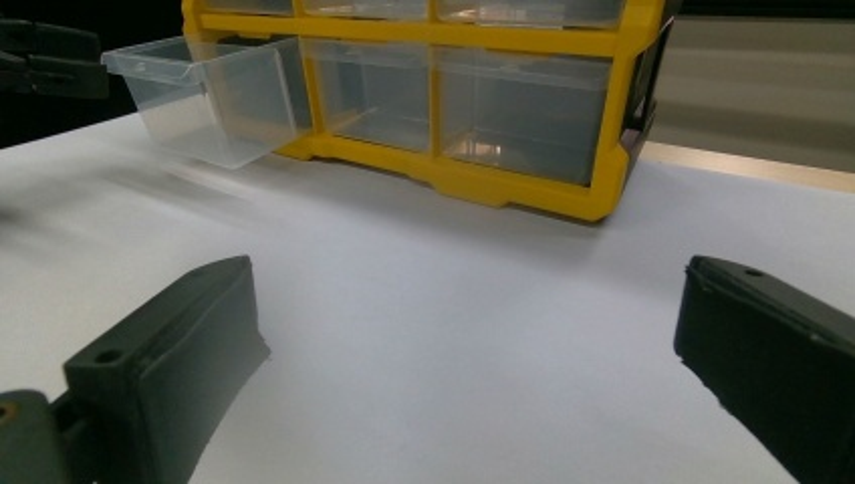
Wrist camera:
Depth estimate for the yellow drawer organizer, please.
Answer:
0.23 metres
